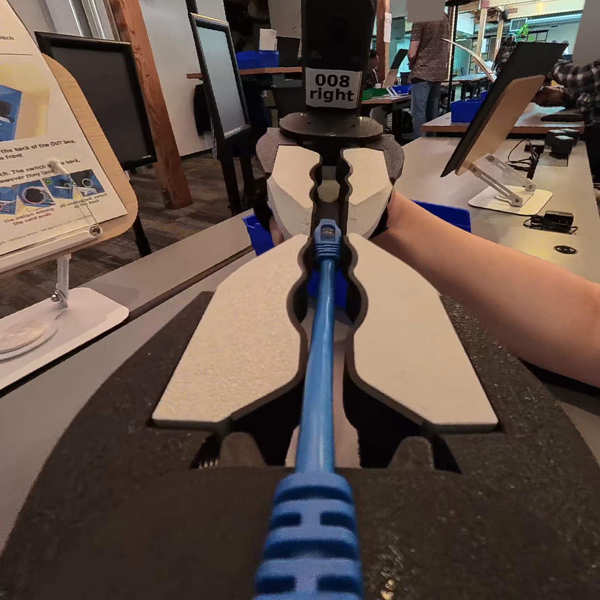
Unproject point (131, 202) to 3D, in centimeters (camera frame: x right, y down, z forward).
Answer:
(-22.8, -13.9, 47.8)

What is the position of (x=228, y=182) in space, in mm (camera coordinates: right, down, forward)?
(-238, -408, 1143)

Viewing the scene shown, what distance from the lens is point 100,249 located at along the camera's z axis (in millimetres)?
2577

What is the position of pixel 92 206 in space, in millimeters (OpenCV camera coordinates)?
(-256, -121, 438)

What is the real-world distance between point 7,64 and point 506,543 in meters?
0.571

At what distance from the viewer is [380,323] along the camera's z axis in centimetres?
8.5

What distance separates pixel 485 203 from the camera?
847 millimetres

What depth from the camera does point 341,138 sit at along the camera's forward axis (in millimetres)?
208

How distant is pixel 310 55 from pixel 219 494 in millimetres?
242

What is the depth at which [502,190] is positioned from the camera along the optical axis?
0.802 metres

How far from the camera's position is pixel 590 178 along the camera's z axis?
95.5 centimetres

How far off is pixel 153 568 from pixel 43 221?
0.462 meters

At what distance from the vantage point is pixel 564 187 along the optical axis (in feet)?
2.982

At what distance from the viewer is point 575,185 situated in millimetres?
912

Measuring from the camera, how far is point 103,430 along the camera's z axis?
6.8 centimetres

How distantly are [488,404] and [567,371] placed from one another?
12.77 inches

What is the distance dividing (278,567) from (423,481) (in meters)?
0.023

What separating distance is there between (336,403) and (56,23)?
4497 mm
